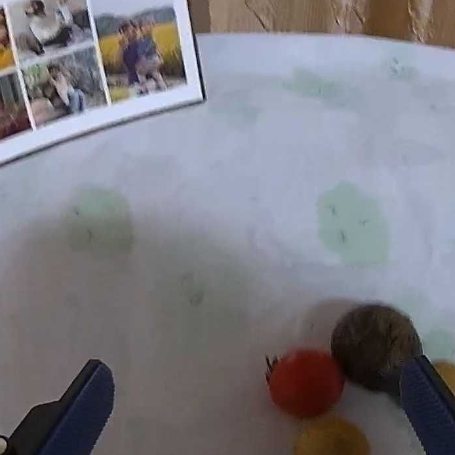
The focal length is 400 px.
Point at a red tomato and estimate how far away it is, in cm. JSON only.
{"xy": [306, 382], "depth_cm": 14.3}
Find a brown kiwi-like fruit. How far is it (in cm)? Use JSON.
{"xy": [375, 338], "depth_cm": 14.9}
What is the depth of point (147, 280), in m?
0.202
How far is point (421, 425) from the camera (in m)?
0.093
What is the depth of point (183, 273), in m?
0.205
